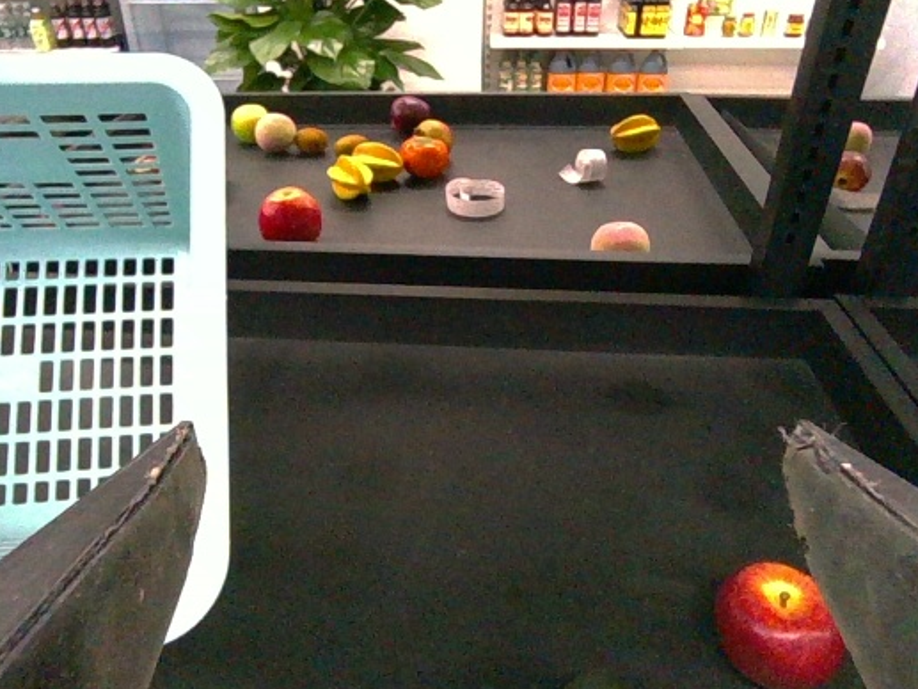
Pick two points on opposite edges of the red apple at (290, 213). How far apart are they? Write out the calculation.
Real size ≈ 9.0 cm
Edges: (260, 213), (320, 213)
Apparent size = 320 − 260 = 60 px
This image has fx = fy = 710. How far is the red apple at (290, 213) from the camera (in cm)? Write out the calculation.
Distance = focal length × real size ÷ apparent size = 710 × 9.0 ÷ 60 = 106.5 cm
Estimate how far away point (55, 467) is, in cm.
45.5
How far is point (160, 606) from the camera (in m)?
0.09
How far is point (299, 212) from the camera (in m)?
1.06
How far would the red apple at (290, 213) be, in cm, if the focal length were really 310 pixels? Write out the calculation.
Distance = focal length × real size ÷ apparent size = 310 × 9.0 ÷ 60 = 46.5 cm
